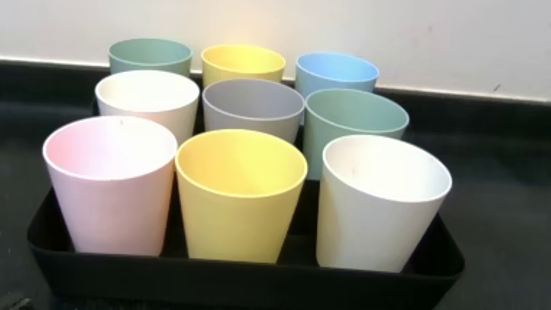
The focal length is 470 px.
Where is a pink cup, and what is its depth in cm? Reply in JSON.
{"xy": [108, 152], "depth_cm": 30.4}
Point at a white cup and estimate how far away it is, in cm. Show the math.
Location: (385, 180)
Edge pixels: (379, 271), (389, 137)
Span in the image = sqrt((389 - 379)^2 + (271 - 137)^2) = 134 px
Actual span ≈ 8.7 cm
Distance from the camera = focal length * actual span / span in the image = 470 * 8.7 / 134 = 30.5 cm
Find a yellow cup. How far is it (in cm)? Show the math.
Location: (241, 167)
Edge pixels: (235, 260), (243, 130)
Span in the image = sqrt((243 - 235)^2 + (260 - 130)^2) = 130 px
Actual span ≈ 8.2 cm
Distance from the camera = focal length * actual span / span in the image = 470 * 8.2 / 130 = 29.6 cm
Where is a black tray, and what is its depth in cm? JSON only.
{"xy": [168, 279], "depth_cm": 27.0}
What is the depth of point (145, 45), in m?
0.434
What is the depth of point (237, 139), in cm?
29.3
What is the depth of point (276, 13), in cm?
45.1
